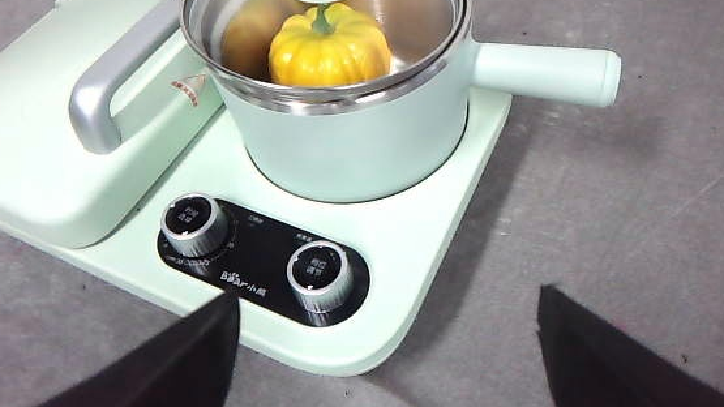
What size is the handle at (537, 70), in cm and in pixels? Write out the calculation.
Physical size: about 7.6 cm
Endpoints: (476, 64), (618, 80)
Apparent size = sqrt((618 - 476)^2 + (80 - 64)^2) = 143 px
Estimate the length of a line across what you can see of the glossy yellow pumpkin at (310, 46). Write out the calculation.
Physical size: about 7.5 cm
Endpoints: (268, 51), (384, 38)
Apparent size = sqrt((384 - 268)^2 + (51 - 38)^2) = 117 px
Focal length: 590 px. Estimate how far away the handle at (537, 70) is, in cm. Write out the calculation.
Distance = focal length * physical size / apparent size = 590 * 7.6 / 143 = 31.4 cm
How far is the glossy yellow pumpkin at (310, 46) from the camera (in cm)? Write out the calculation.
Distance = focal length * physical size / apparent size = 590 * 7.5 / 117 = 37.8 cm
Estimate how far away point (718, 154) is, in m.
0.41
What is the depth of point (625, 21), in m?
0.51
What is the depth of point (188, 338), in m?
0.10
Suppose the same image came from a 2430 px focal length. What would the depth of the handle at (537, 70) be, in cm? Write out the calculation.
Distance = focal length * physical size / apparent size = 2430 * 7.6 / 143 = 129.1 cm
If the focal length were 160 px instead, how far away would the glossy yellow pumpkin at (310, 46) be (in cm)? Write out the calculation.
Distance = focal length * physical size / apparent size = 160 * 7.5 / 117 = 10.3 cm
